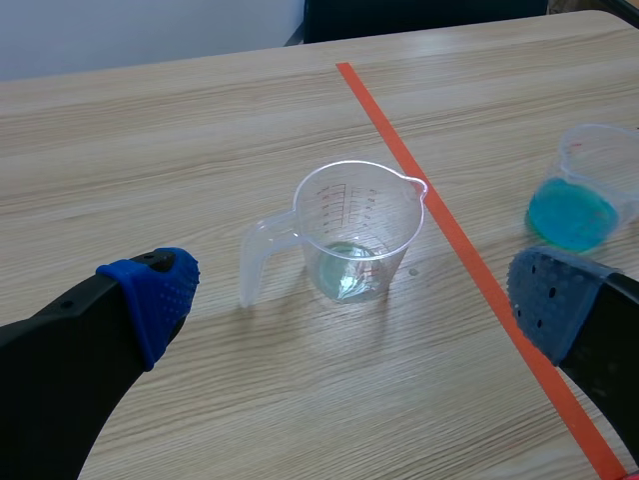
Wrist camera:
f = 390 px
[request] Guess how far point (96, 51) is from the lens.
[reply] 80.7 cm
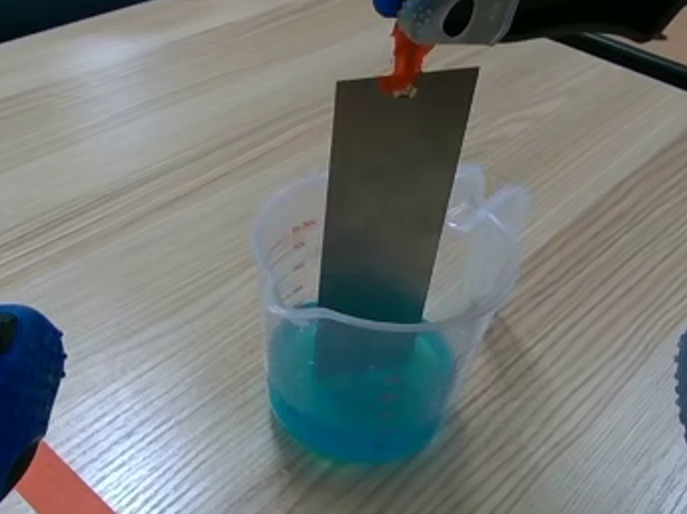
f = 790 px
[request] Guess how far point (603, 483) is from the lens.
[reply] 30.8 cm
